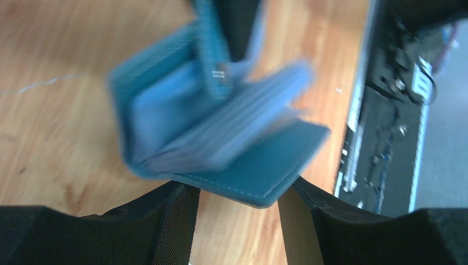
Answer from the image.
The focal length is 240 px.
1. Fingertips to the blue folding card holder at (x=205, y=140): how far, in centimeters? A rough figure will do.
7
